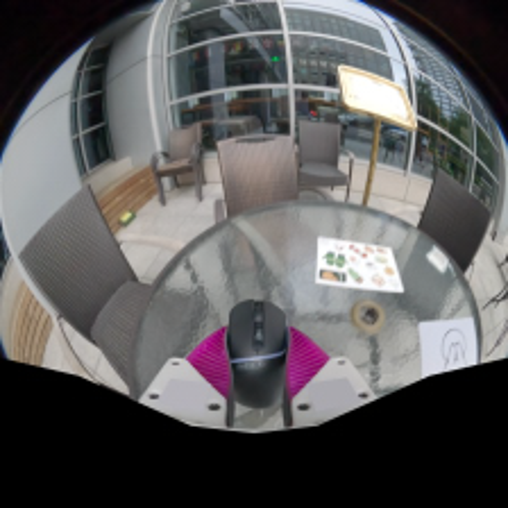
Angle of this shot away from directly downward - 48 degrees
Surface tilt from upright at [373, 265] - 90 degrees
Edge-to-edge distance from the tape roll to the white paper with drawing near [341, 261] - 34 mm
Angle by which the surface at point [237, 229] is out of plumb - 90 degrees
